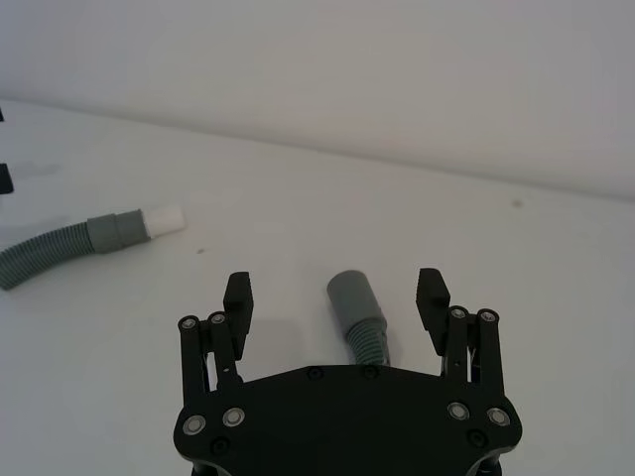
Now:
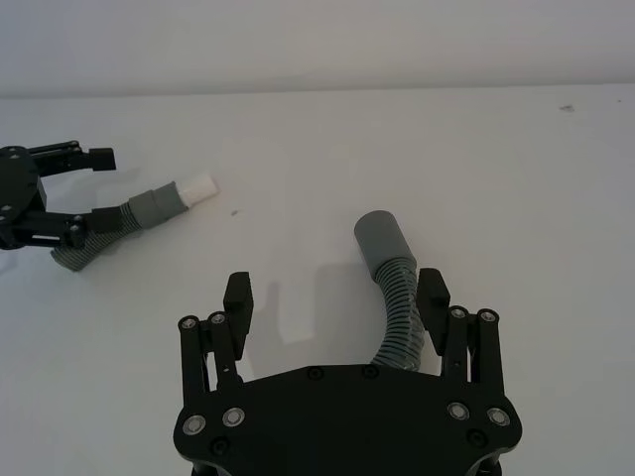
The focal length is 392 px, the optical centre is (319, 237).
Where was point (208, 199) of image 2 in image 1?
[174, 233]
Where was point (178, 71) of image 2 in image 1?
[156, 99]
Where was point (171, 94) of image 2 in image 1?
[143, 120]
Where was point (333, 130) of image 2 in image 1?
[309, 186]
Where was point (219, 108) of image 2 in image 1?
[194, 143]
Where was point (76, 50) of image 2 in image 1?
[49, 55]
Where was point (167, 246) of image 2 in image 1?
[120, 276]
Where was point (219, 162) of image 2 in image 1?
[189, 197]
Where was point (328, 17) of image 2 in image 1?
[320, 83]
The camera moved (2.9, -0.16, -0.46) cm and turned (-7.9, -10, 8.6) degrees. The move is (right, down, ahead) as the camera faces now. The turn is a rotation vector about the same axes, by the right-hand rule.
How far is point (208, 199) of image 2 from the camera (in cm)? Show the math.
In image 1: (174, 233)
Lens distortion: small
Corrected for the turn = (174, 233) rotated by (7.9, 10, -8.6) degrees = (244, 196)
Shift in x = 244 - 208 = 36 px
Pixels from centre = 244 - 319 = -75 px
Depth = (focal length × move right - pixels from centre × move ahead) / shift = (392 × 2.9 - (-75) × (-0.46)) / 36 = (1136.8 - 34.5) / 36 = 1102.3 / 36 = 30.6 cm
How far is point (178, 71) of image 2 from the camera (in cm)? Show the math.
In image 1: (156, 99)
Lens distortion: small
Corrected for the turn = (156, 99) rotated by (7.9, 10, -8.6) degrees = (203, 67)
Shift in x = 203 - 178 = 25 px
Pixels from centre = 203 - 319 = -116 px
Depth = (focal length × move right - pixels from centre × move ahead) / shift = (392 × 2.9 - (-116) × (-0.46)) / 25 = (1136.8 - 53.36) / 25 = 1083.44 / 25 = 43.3 cm
